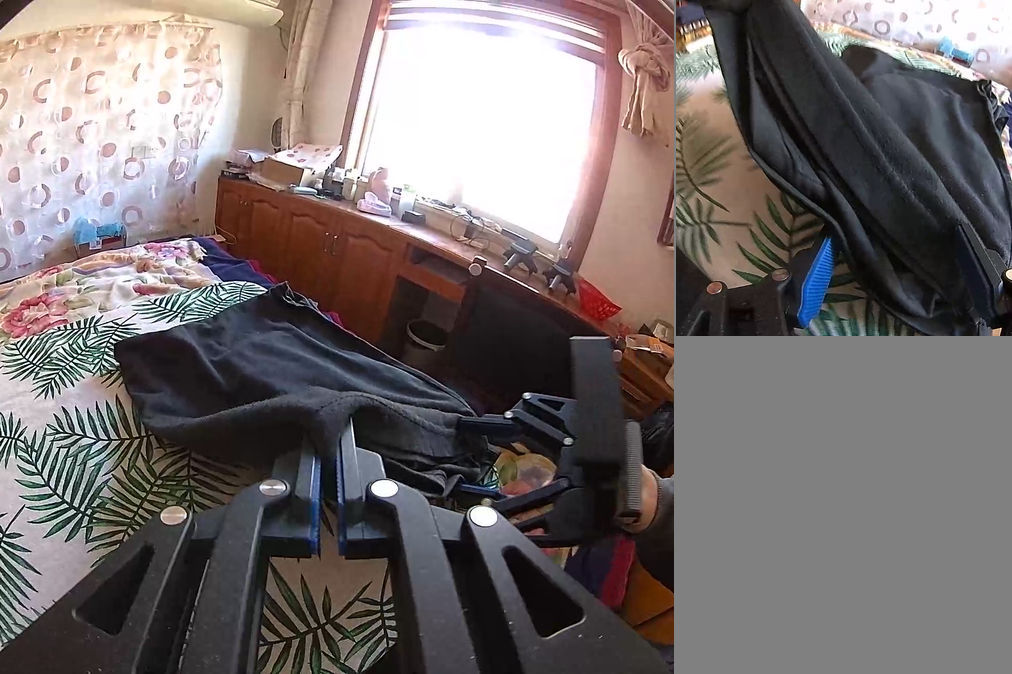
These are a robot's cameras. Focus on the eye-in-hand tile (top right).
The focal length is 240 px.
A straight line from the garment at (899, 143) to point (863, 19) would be 223.1 centimetres long.
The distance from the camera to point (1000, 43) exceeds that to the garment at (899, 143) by 139.8 centimetres.
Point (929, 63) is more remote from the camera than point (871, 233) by 100.1 centimetres.
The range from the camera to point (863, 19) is 189.3 centimetres.
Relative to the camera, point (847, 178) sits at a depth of 10.6 centimetres.
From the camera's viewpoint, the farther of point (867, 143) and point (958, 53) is point (958, 53).
